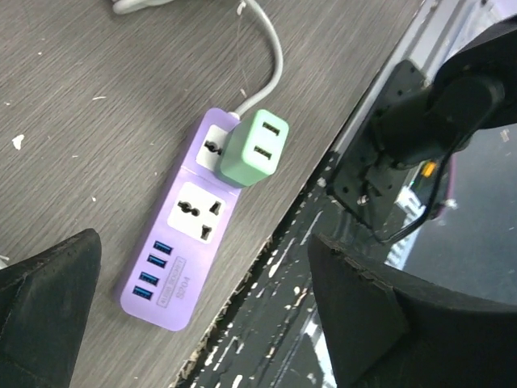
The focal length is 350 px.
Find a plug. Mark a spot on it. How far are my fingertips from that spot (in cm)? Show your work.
Where the fingertips would meet: at (203, 238), depth: about 14.9 cm
Plug: at (253, 149), depth: about 21.4 cm
Ahead = object depth - fingertip depth = 21.4 - 14.9 = 6.5 cm
Right of the fingertips: about 2.9 cm
Down from the fingertips: about -4.6 cm
Distance = sqrt(ahead^2 + right^2 + down^2) = sqrt(6.5^2 + 2.9^2 + (-4.6)^2) = 8.5 cm
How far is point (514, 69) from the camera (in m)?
0.23
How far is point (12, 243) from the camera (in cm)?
22.5
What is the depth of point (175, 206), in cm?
23.8
